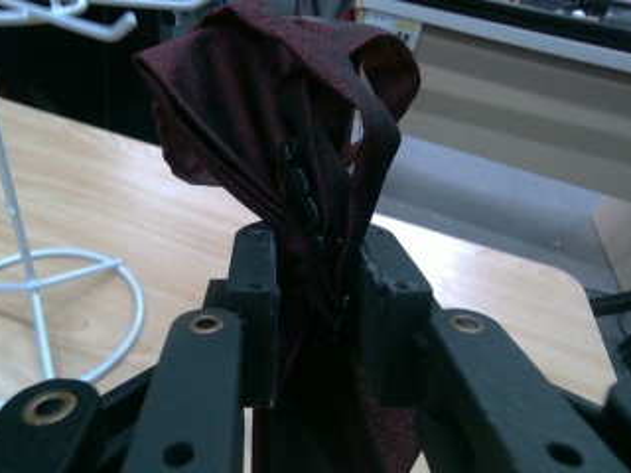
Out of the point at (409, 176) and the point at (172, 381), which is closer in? the point at (172, 381)
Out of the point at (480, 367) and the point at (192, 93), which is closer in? the point at (480, 367)
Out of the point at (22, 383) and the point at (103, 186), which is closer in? the point at (22, 383)
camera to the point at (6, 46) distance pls 954 mm
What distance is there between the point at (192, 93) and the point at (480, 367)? 77 mm
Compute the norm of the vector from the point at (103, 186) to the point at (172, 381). 406 mm
